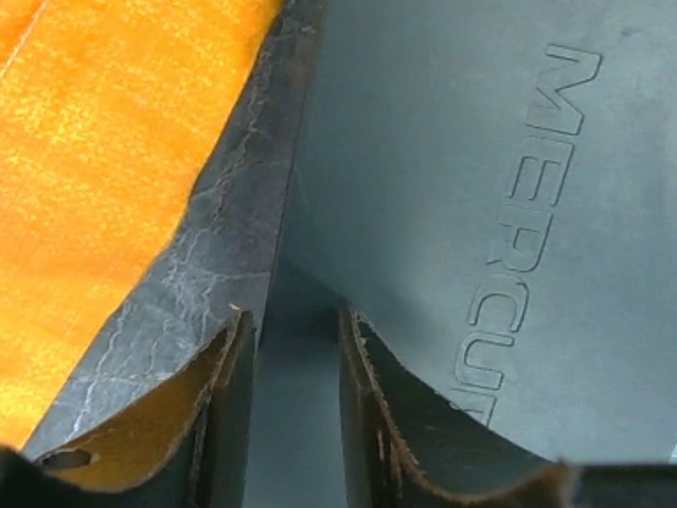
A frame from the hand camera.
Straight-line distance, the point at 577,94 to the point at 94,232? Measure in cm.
roughly 10.3 cm
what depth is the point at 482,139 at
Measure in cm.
roughly 14.1 cm
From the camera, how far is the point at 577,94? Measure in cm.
roughly 13.9 cm
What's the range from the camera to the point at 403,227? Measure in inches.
roughly 5.8 in
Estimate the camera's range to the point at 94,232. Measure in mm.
roughly 144 mm
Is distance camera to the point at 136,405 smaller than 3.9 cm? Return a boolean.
false
